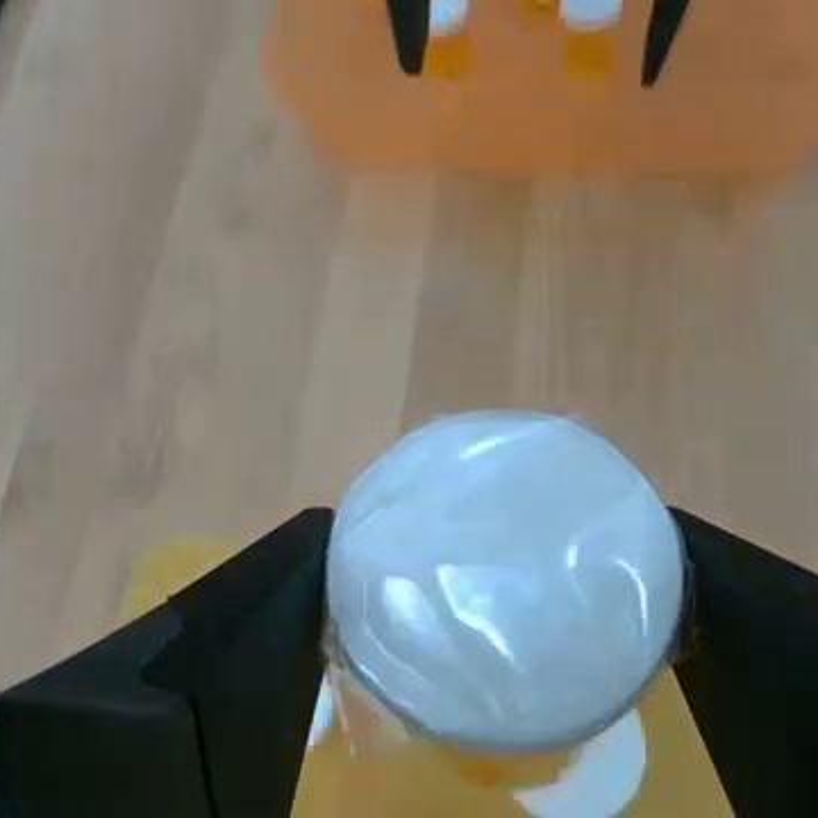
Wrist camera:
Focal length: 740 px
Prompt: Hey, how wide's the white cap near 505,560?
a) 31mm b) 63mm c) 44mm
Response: c

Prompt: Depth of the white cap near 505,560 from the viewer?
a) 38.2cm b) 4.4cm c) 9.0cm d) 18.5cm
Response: c

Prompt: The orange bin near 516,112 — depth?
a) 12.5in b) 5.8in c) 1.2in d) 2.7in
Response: a

